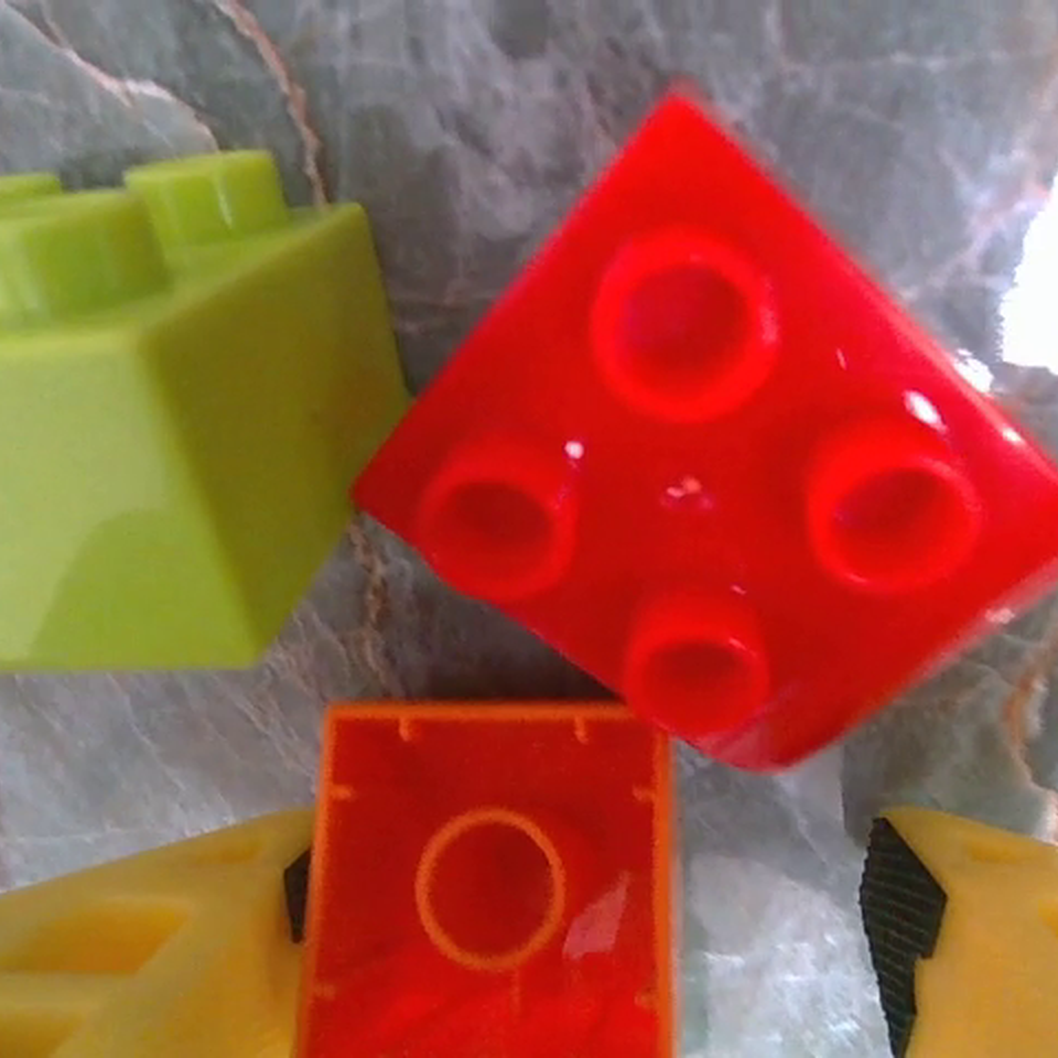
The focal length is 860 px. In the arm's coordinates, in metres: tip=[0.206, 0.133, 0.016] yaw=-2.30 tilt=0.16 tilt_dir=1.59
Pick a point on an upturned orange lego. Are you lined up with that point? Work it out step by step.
Upturned orange lego: pixel (488, 882)
Going straight down, the gripper lands at: (612, 822)
Error right in the picture ~ -0.009 m
Error up in the picture ~ 0.013 m, ignoring height (the point only appears below the landing spot because of the viewpoint)
Picture right, in the arm's axes = (cos(yaw), sin(yaw)) = (cos(-2.30), sin(-2.30)) = (-0.666, -0.746)
Picture up, in the arm's axes = (-sin(yaw), cos(yaw)) = (0.746, -0.666)
Move = error right * picture right + error up * picture up = -0.009 * (-0.666, -0.746) + 0.013 * (0.746, -0.666) = (0.016, -0.002) m
New position = tip + move = (0.206, 0.133) + (0.016, -0.002) = (0.222, 0.131) m
Length of the move = sqrt(0.016**2 + (-0.002)**2) = 0.016 m
Lined up (within 0.02 m)? 0.016 < 0.02, so yes
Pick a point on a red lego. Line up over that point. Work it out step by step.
Red lego: pixel (741, 530)
Going straight down, the gripper lands at: (612, 822)
Error right in the picture ~ 0.009 m
Error up in the picture ~ 0.051 m
Picture right, in the arm's axes = (cos(yaw), sin(yaw)) = (cos(-2.30), sin(-2.30)) = (-0.666, -0.746)
Picture up, in the arm's axes = (-sin(yaw), cos(yaw)) = (0.746, -0.666)
Move = error right * picture right + error up * picture up = 0.009 * (-0.666, -0.746) + 0.051 * (0.746, -0.666) = (0.032, -0.041) m
New position = tip + move = (0.206, 0.133) + (0.032, -0.041) = (0.238, 0.092) m
Length of the move = sqrt(0.032**2 + (-0.041)**2) = 0.052 m
Lined up already (within 0.02 m)? 0.052 >= 0.02, so no
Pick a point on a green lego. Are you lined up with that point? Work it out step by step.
Green lego: pixel (113, 441)
Going straight down, the gripper lands at: (612, 822)
Error right in the picture ~ -0.020 m
Error up in the picture ~ 0.061 m
Picture right, in the arm's axes = (cos(yaw), sin(yaw)) = (cos(-2.30), sin(-2.30)) = (-0.666, -0.746)
Picture up, in the arm's axes = (-sin(yaw), cos(yaw)) = (0.746, -0.666)
Move = error right * picture right + error up * picture up = -0.020 * (-0.666, -0.746) + 0.061 * (0.746, -0.666) = (0.059, -0.026) m
New position = tip + move = (0.206, 0.133) + (0.059, -0.026) = (0.265, 0.107) m
Length of the move = sqrt(0.059**2 + (-0.026)**2) = 0.064 m
Lined up (within 0.02 m)? 0.064 >= 0.02, so no
